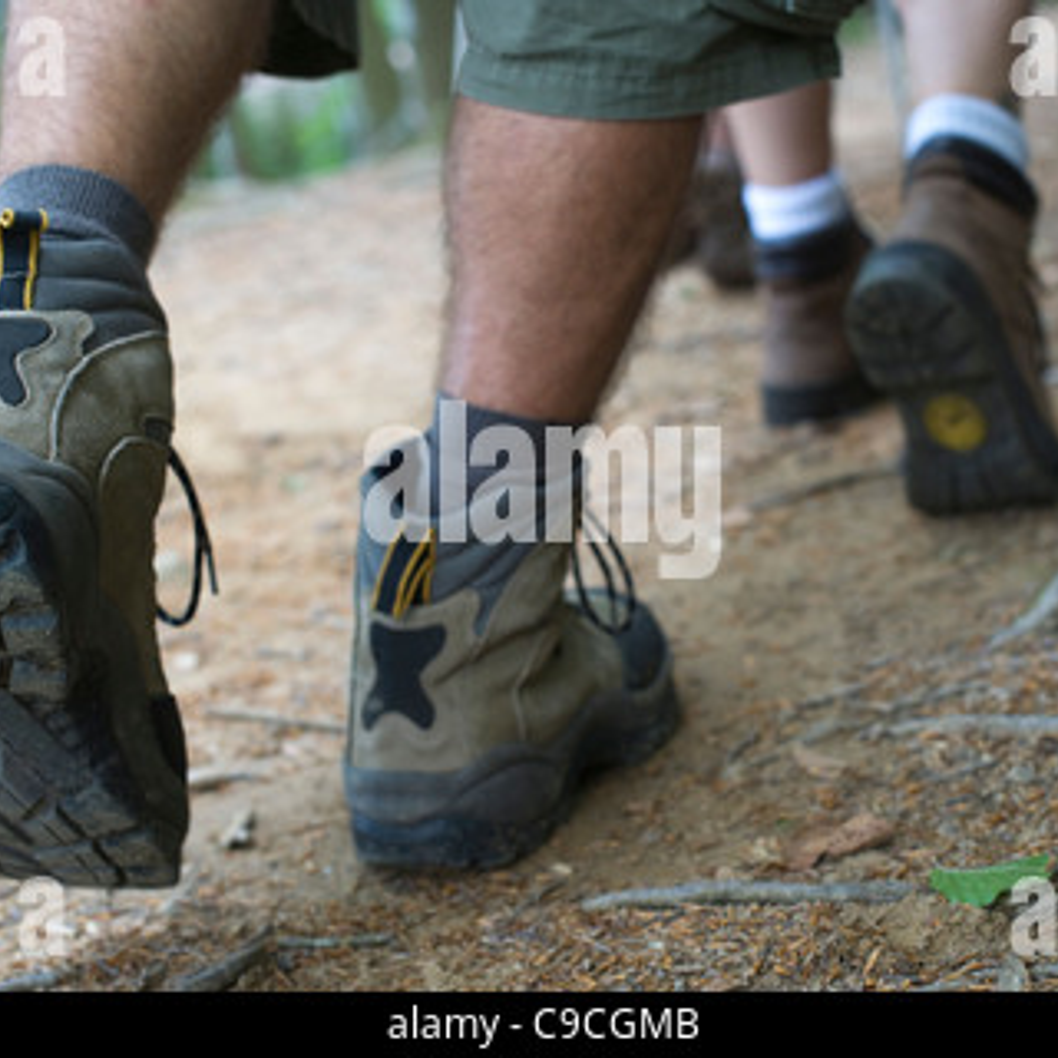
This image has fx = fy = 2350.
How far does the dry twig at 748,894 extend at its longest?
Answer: 141 mm.
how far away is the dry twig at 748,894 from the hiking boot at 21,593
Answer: 330 mm.
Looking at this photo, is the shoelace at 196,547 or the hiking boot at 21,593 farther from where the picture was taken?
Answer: The shoelace.
